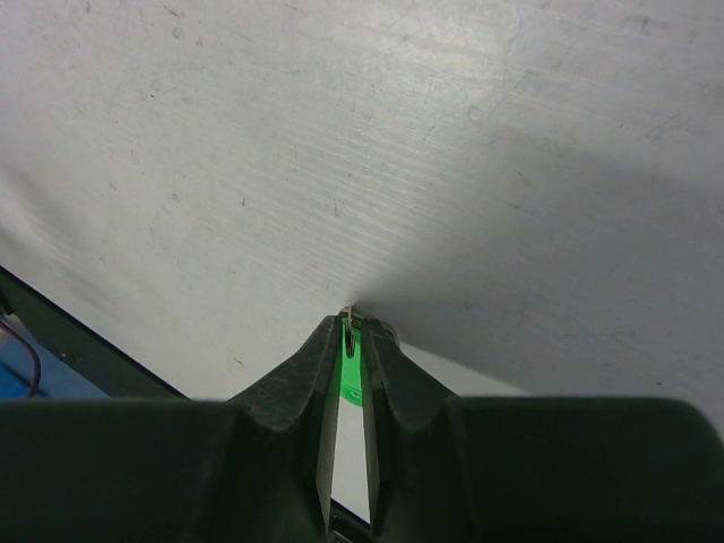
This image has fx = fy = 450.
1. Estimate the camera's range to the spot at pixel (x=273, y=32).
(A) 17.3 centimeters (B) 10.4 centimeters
(B)
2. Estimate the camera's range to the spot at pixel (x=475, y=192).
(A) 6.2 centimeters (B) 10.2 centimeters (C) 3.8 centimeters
(B)
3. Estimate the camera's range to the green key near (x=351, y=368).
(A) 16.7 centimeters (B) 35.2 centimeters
(A)
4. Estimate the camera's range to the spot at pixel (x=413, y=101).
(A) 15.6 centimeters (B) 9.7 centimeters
(B)
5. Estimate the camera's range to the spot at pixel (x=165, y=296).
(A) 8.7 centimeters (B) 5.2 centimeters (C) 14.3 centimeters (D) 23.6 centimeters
(D)
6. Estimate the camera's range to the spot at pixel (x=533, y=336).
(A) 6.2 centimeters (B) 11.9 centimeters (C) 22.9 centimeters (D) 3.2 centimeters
(B)
